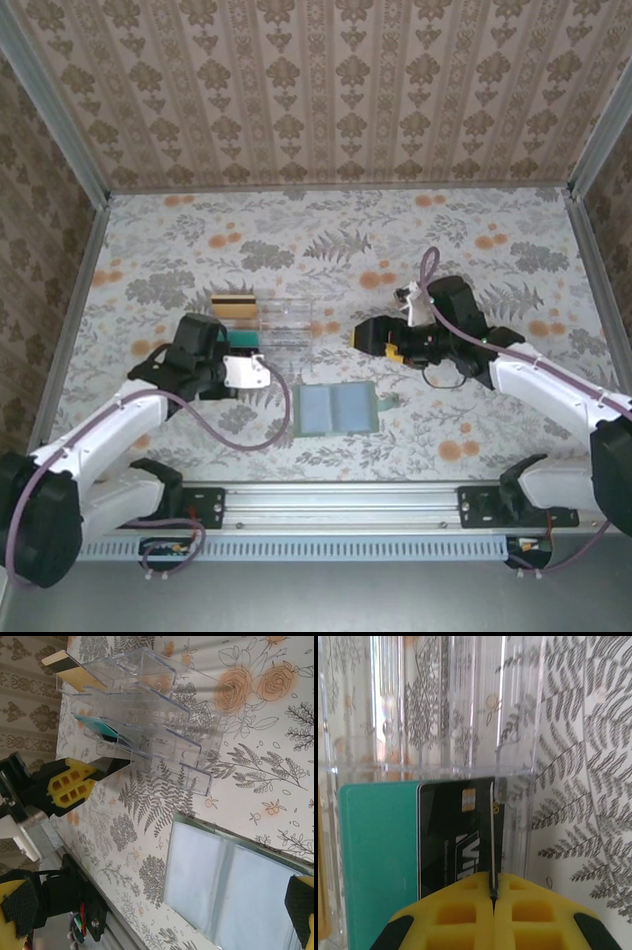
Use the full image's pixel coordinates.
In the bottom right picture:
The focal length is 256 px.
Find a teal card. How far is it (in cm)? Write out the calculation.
Location: (378, 858)
Edges: (343, 865), (417, 865)
Size in pixels = 417 - 343 = 74 px
Actual size ≈ 3.1 cm
Depth = focal length × actual size / size in pixels = 256 × 3.1 / 74 = 10.7 cm
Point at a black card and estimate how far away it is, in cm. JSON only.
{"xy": [457, 832], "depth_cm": 12.5}
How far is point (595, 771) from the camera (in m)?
0.121
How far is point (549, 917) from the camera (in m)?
0.068
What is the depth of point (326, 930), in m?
0.135
